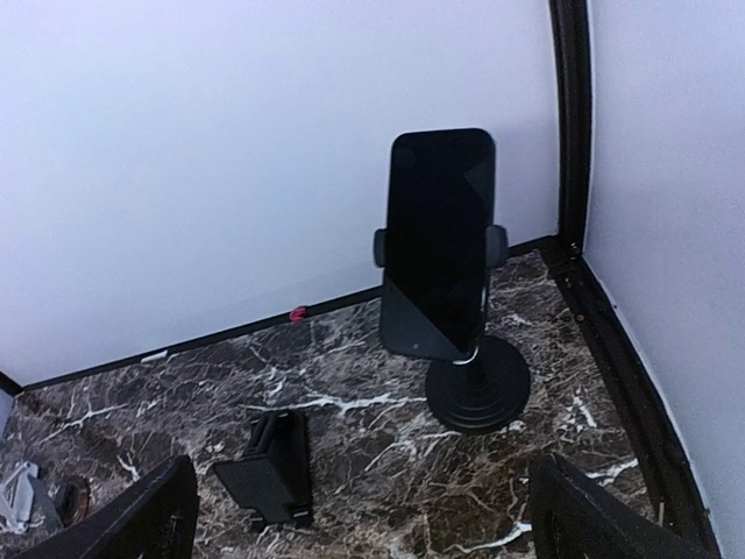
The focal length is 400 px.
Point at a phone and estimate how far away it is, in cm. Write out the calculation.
Pixel: (440, 186)
Endpoints: (428, 358), (446, 130)
Span in the image = √((446 - 428)² + (358 - 130)²) = 229 px
Real span ≈ 14.4 cm
Distance = focal length · real span / span in the image = 400 · 14.4 / 229 = 25.2 cm
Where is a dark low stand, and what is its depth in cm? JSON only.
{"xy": [477, 396], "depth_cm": 37.5}
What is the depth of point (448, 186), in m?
0.236
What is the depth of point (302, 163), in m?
0.416
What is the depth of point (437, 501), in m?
0.335
